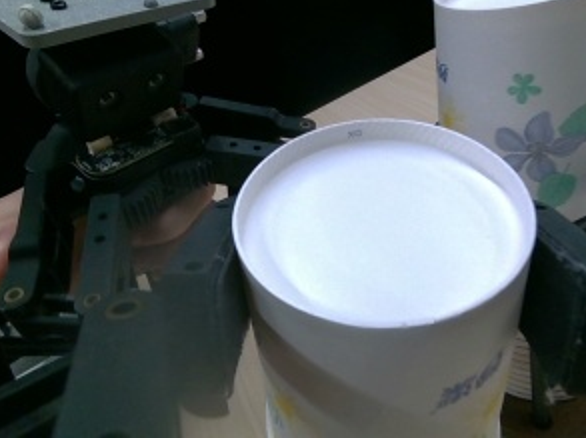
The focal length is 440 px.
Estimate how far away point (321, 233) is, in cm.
8.0
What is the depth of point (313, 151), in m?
0.09
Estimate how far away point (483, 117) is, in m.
0.13
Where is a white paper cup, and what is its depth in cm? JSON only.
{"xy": [383, 223], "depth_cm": 8.0}
